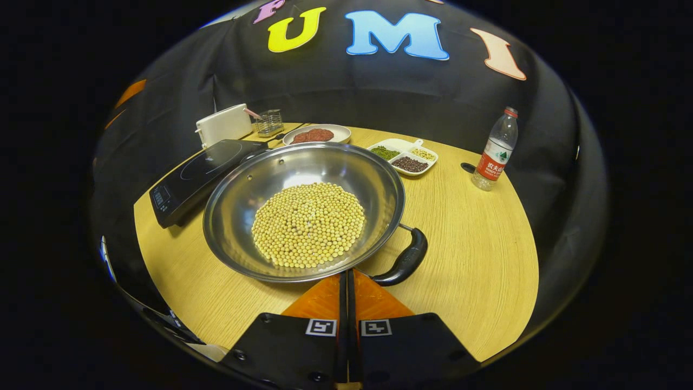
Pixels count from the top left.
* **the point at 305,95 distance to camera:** 60.4 centimetres
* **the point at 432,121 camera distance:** 49.4 centimetres
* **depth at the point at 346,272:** 13.4 centimetres
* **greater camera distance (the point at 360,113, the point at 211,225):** the point at 360,113
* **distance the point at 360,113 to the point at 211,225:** 62.0 centimetres
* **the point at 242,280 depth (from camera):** 18.0 centimetres
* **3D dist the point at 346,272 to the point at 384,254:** 10.2 centimetres
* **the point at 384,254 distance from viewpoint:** 22.2 centimetres
